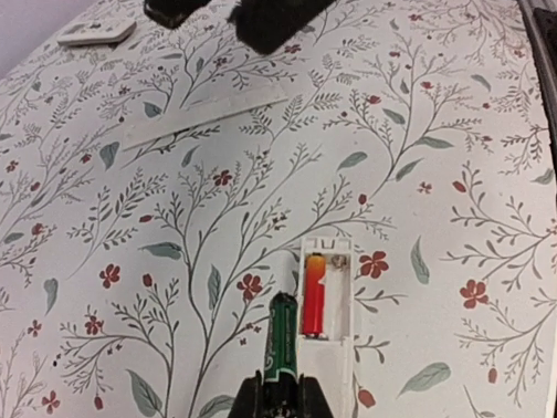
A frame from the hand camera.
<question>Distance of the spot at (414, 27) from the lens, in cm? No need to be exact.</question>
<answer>37cm</answer>
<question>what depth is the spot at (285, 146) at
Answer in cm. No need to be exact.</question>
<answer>28cm</answer>
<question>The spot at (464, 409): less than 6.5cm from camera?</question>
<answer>no</answer>
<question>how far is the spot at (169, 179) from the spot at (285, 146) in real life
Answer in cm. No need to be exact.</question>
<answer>9cm</answer>
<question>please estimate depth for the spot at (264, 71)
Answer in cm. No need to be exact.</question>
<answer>35cm</answer>
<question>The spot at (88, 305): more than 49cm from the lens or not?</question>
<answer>no</answer>
